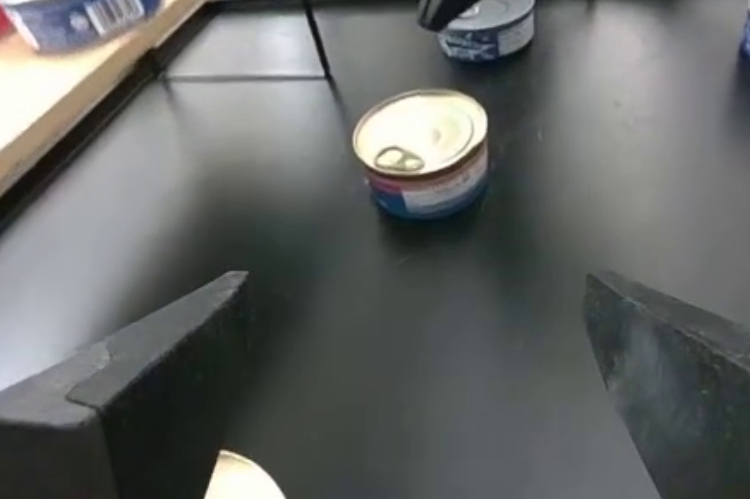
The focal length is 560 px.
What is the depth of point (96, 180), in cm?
47.7
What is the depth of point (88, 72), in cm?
27.8
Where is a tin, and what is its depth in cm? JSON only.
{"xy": [421, 132], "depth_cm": 35.1}
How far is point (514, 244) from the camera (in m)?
0.33
